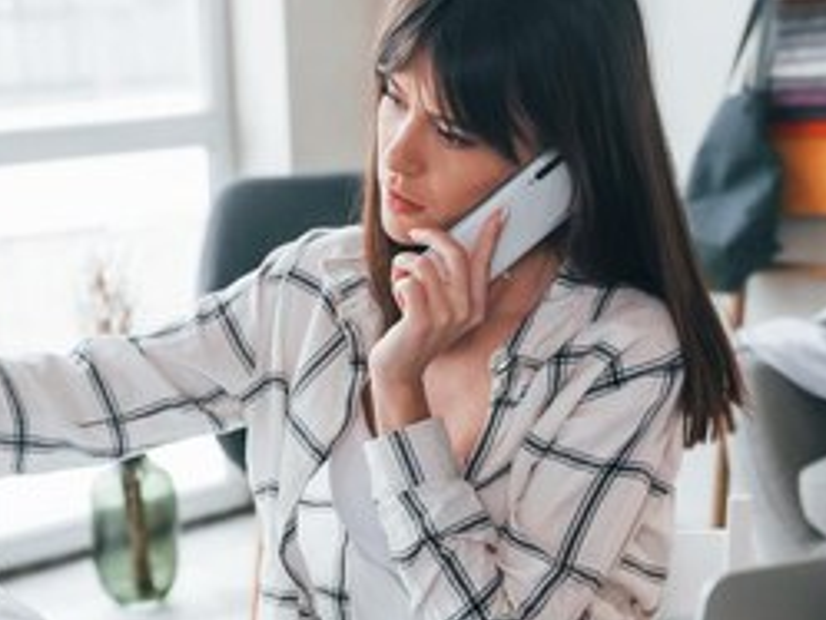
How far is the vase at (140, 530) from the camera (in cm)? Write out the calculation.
Edges: (135, 456), (134, 606)
True span: about 27.4 cm
Apparent span = sqrt((135 - 134)^2 + (606 - 456)^2) = 150 px
Focal length: about 1930 px
Depth = focal length * true span / apparent span = 1930 * 27.4 / 150 = 352.5 cm
